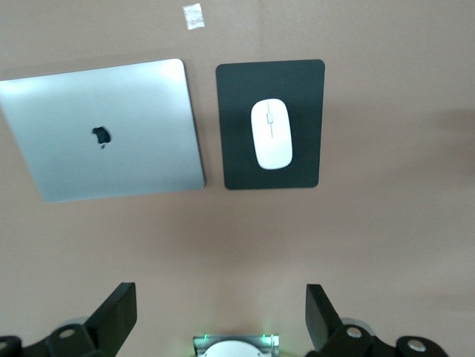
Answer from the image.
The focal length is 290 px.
**Question:** width of the white mouse located at (269, 115)? (Unit: millimeters)
**Answer:** 60 millimeters

**Question:** What's the end-to-end length of the white mouse located at (269, 115)? (Unit: millimeters)
**Answer:** 111 millimeters

